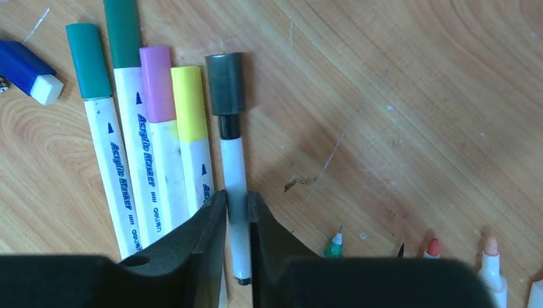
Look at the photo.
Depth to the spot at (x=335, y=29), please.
0.127 m, roughly.

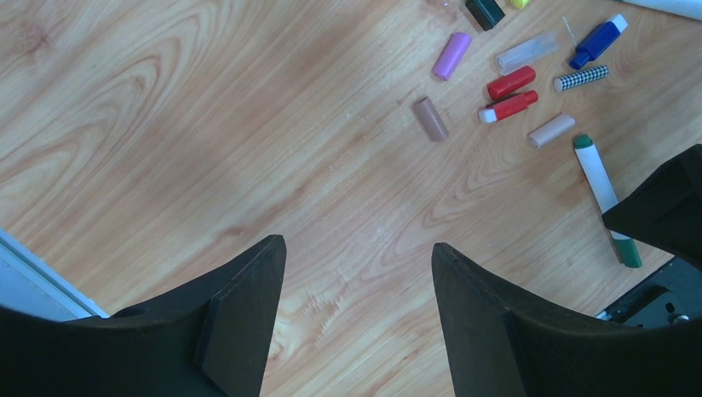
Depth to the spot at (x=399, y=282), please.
0.287 m, roughly.

